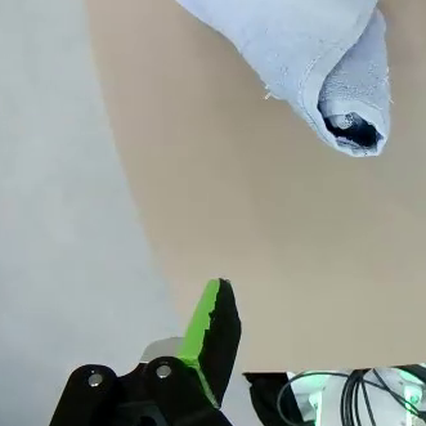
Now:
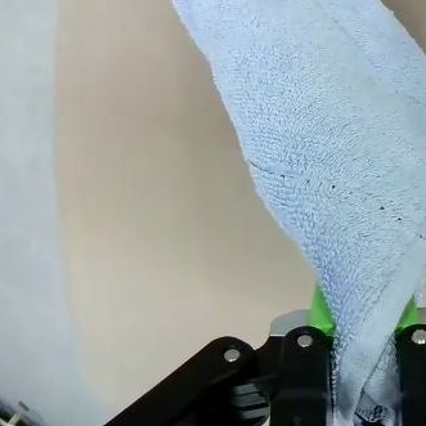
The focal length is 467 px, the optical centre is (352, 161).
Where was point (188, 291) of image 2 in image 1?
[254, 216]
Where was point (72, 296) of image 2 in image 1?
[165, 269]
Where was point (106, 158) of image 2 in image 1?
[161, 135]
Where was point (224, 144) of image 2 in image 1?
[243, 85]
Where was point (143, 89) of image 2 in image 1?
[173, 70]
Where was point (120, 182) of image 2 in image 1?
[177, 148]
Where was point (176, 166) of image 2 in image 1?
[215, 116]
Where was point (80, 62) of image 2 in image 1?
[121, 72]
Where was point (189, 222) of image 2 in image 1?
[237, 155]
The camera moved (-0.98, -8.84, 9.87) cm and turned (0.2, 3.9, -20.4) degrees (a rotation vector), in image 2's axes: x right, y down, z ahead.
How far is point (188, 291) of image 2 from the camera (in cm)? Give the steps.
Match in image 1: (254, 216)
Lens distortion: too large to triangulate
Estimated depth ≈ 33.9 cm
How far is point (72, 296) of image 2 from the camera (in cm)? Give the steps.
Match in image 1: (165, 269)
Lens distortion: too large to triangulate
Estimated depth ≈ 36.0 cm
